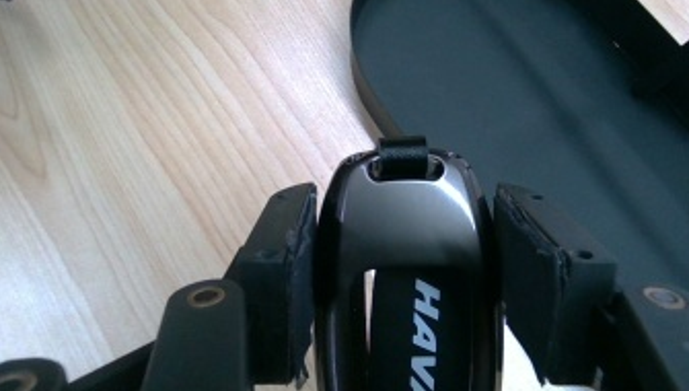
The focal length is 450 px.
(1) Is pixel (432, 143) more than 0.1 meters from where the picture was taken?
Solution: yep
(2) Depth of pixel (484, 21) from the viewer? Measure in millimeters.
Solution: Somewhere near 267 millimeters.
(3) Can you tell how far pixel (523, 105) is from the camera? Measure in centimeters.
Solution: It's about 25.3 centimeters away.
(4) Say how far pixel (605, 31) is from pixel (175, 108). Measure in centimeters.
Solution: Around 25.9 centimeters.
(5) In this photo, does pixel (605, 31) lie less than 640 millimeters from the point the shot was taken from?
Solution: yep
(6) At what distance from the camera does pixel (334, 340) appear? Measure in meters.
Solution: The camera is 0.088 meters from pixel (334, 340).
